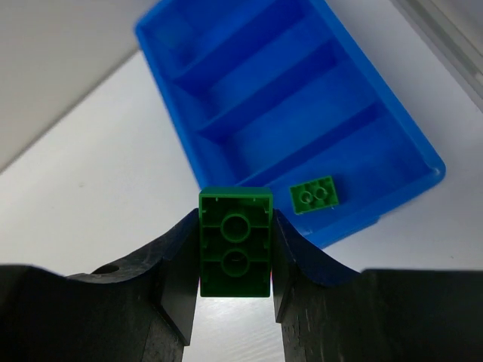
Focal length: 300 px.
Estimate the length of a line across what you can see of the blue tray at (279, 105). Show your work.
True span: about 19.5 cm
Opposite edges: (193, 169), (359, 48)
Span in pixels = sqrt((359 - 193)^2 + (169 - 48)^2) = 205 px
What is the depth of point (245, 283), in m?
0.132
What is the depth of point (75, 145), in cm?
52.4
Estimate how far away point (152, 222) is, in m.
0.429
